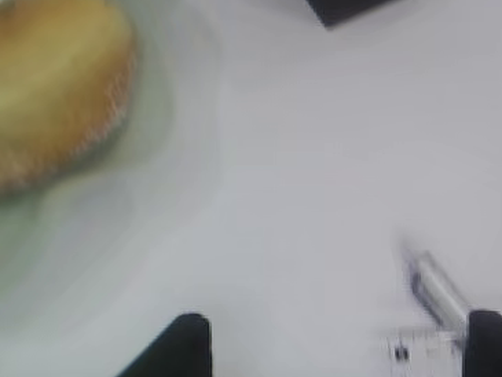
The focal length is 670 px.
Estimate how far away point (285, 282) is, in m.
0.27
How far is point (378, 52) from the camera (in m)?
0.32
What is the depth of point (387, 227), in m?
0.29
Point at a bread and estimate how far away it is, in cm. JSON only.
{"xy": [8, 88], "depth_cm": 22.1}
